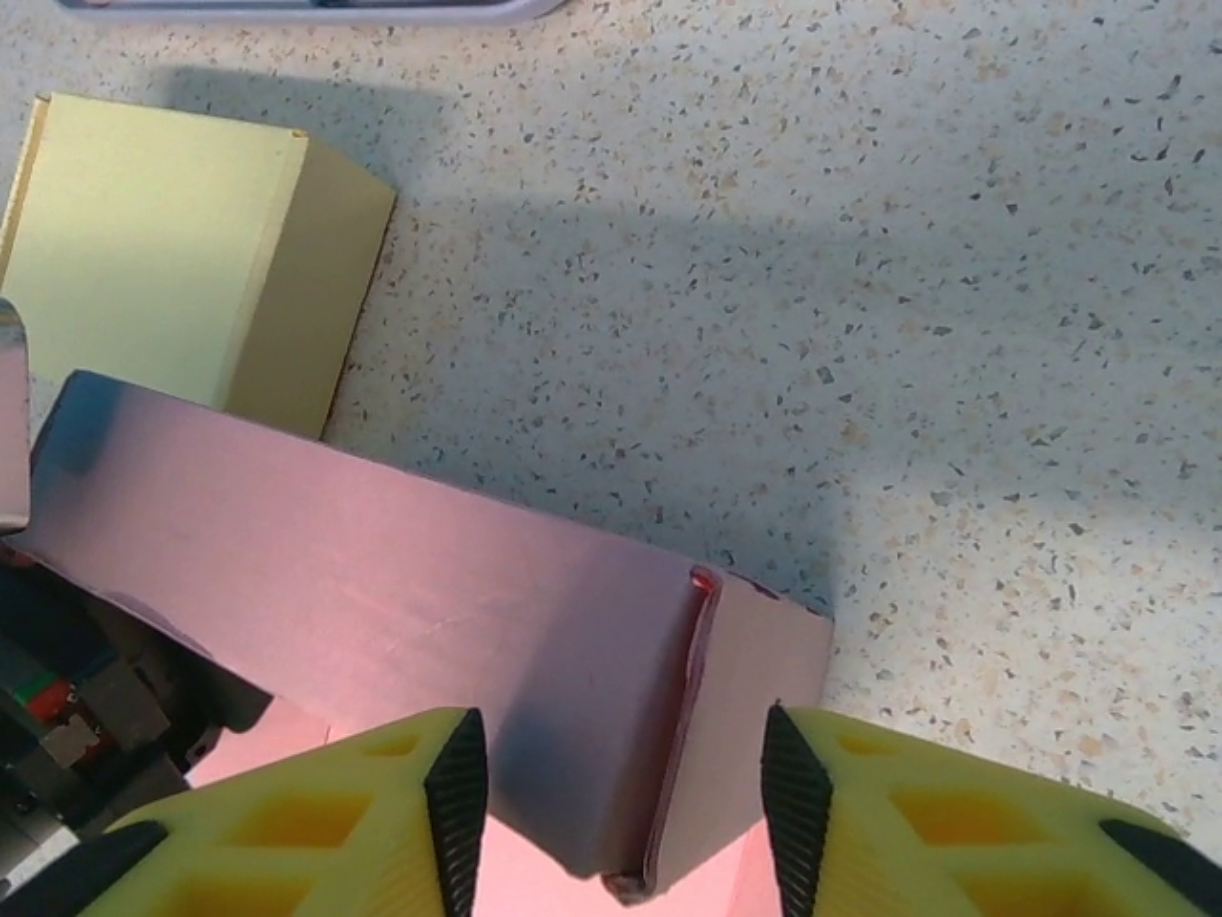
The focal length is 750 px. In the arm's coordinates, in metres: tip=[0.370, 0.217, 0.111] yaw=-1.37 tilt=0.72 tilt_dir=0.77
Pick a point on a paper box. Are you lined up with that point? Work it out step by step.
Paper box: pixel (375, 593)
Spot straight below the gripper: (624, 744)
Error right in the picture ≈ -0.041 m
Error up in the picture ≈ 0.019 m
Picture right, in the arm's axes = (cos(yaw), sin(yaw)) = (cos(-1.37), sin(-1.37)) = (0.199, -0.980)
Picture up, in the arm's axes = (-sin(yaw), cos(yaw)) = (0.980, 0.199)
Move = error right × picture right + error up × picture up = -0.041 × (0.199, -0.980) + 0.019 × (0.980, 0.199) = (0.010, 0.044) m
New position = tip + move = (0.370, 0.217) + (0.010, 0.044) = (0.380, 0.261) m
Length of the move = √(0.010² + 0.044²) = 0.045 m
Lined up (within 0.02 m)? 0.045 ≥ 0.02, so no
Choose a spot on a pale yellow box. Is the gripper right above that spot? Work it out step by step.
Pale yellow box: pixel (188, 256)
Spot straight below the gripper: (624, 744)
Error right in the picture ≈ -0.177 m
Error up in the picture ≈ 0.121 m
Picture right, in the arm's axes = (cos(yaw), sin(yaw)) = (cos(-1.37), sin(-1.37)) = (0.199, -0.980)
Picture up, in the arm's axes = (-sin(yaw), cos(yaw)) = (0.980, 0.199)
Move = error right × picture right + error up × picture up = -0.177 × (0.199, -0.980) + 0.121 × (0.980, 0.199) = (0.083, 0.198) m
New position = tip + move = (0.370, 0.217) + (0.083, 0.198) = (0.453, 0.415) m
Length of the move = √(0.083² + 0.198²) = 0.215 m
Lined up (within 0.02 m)? 0.215 ≥ 0.02, so no
